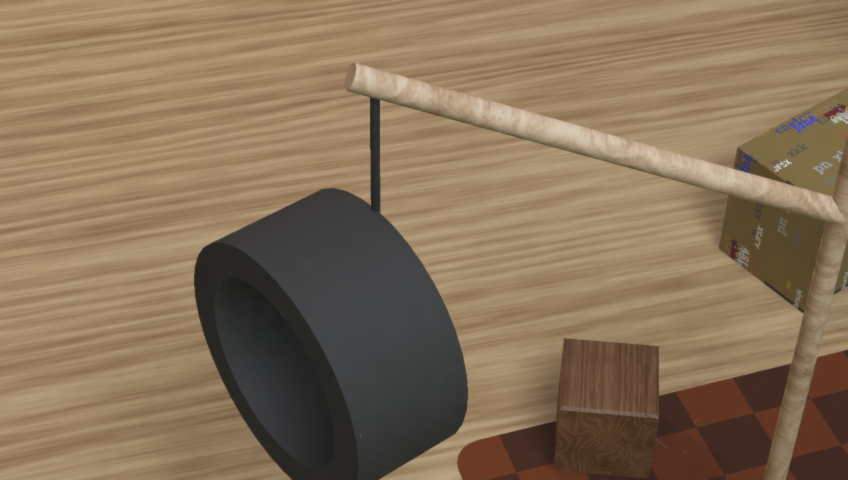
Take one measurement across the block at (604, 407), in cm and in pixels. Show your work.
True size ≈ 4.9 cm
Endpoints: (557, 404), (658, 412)
Size in pixels = √((658 − 557)² + (412 − 404)²) = 101 px
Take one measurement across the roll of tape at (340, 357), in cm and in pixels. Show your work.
True size ≈ 10.0 cm
Endpoints: (270, 215), (396, 468)
Size in pixels = √((396 − 270)² + (468 − 215)²) = 283 px
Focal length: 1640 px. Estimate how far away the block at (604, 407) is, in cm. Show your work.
Depth = focal length × true size ÷ size in pixels = 1640 × 4.9 ÷ 101 = 79.6 cm
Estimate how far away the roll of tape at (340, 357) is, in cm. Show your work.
Depth = focal length × true size ÷ size in pixels = 1640 × 10.0 ÷ 283 = 58.0 cm
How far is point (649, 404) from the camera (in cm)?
80.4
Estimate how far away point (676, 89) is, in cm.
107.2
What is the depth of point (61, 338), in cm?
89.9
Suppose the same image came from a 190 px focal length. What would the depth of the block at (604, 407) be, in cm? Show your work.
Depth = focal length × true size ÷ size in pixels = 190 × 4.9 ÷ 101 = 9.2 cm
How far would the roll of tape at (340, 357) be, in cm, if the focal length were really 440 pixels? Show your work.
Depth = focal length × true size ÷ size in pixels = 440 × 10.0 ÷ 283 = 15.5 cm
